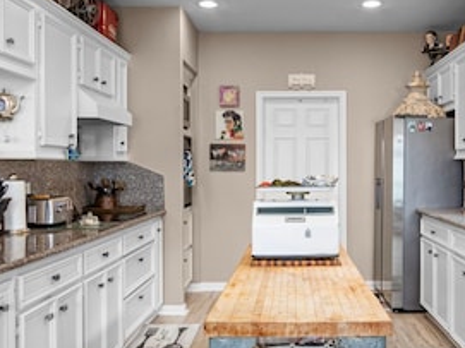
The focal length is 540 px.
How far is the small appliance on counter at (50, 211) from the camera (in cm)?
339.6
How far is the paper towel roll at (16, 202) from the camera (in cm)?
306.4
